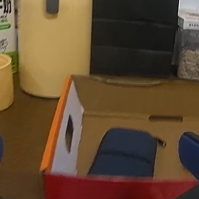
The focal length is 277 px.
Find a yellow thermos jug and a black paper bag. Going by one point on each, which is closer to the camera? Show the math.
Yellow thermos jug: pixel (56, 19), depth ≈ 45.6 cm
Black paper bag: pixel (134, 4), depth ≈ 58.9 cm
Compare the depths: 45.6 < 58.9
Answer: yellow thermos jug
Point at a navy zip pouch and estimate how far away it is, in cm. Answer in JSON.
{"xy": [126, 152], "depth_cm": 31.2}
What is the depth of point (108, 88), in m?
0.43
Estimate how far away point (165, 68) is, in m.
0.62
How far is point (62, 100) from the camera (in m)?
0.34
